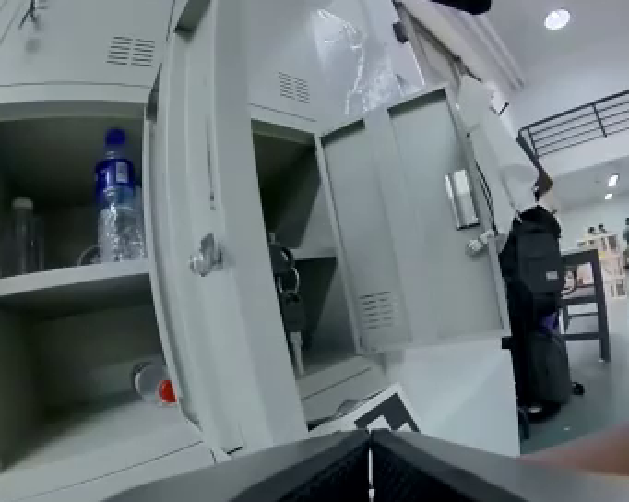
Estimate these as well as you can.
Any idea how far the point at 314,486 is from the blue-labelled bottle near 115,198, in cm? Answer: 46.6 centimeters
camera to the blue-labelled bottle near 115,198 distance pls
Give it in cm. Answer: 39.1 centimeters
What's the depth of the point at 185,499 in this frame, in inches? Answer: 2.1 inches
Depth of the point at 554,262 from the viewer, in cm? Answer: 92.2 centimeters
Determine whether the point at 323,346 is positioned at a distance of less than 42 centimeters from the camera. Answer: nope
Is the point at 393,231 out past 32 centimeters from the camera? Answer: yep
